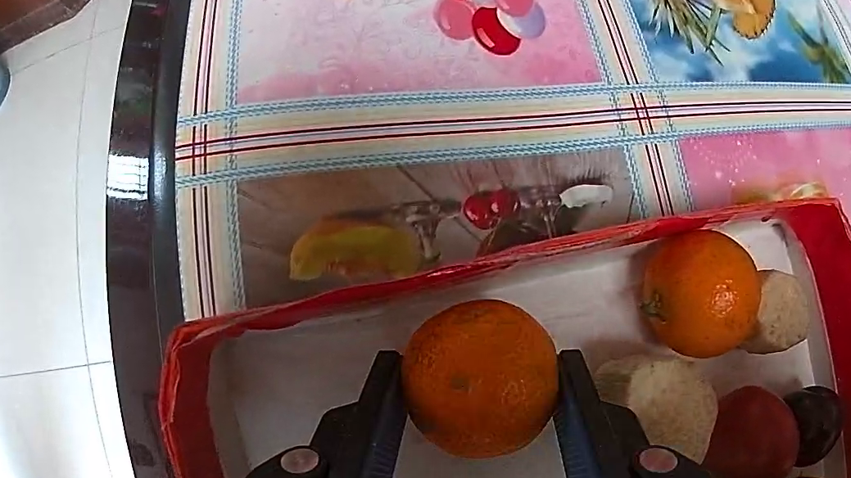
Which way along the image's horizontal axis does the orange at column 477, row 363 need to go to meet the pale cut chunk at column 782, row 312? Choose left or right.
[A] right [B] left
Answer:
A
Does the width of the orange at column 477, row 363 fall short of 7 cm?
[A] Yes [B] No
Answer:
A
